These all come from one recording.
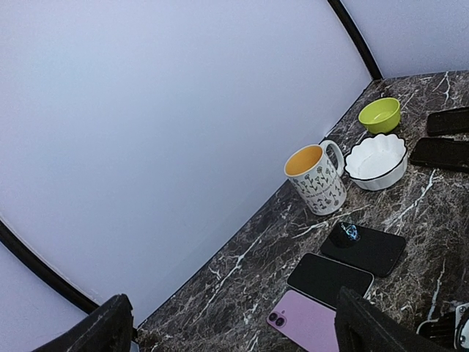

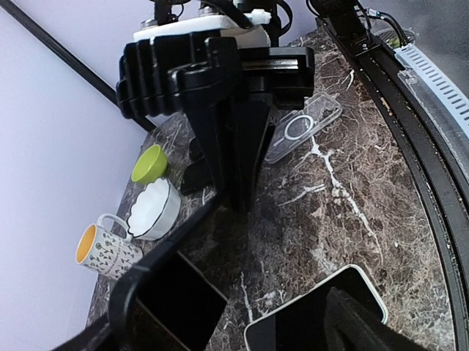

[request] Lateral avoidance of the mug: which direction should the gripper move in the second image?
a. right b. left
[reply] a.
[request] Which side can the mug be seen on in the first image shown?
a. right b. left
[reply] a.
